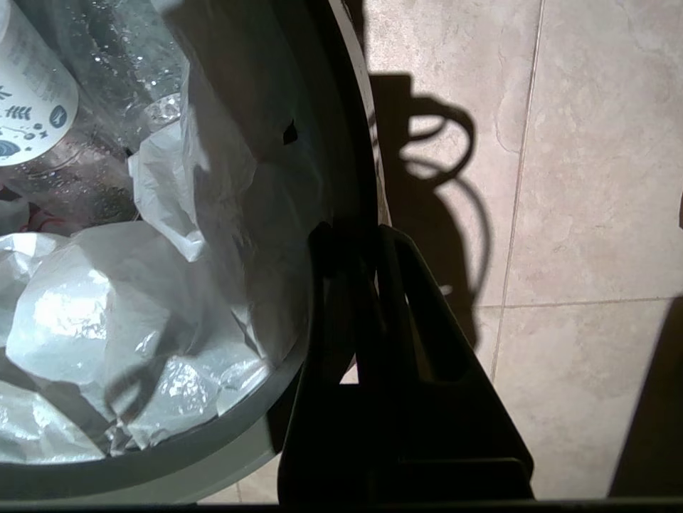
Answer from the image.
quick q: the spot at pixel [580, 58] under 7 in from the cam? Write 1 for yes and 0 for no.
0
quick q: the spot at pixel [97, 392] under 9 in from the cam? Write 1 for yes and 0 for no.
1
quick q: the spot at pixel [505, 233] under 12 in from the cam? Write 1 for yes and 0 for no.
0
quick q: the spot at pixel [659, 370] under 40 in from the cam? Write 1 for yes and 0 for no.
1
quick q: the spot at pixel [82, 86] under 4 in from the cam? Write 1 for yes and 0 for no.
0
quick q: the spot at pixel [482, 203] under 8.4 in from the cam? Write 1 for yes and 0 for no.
0
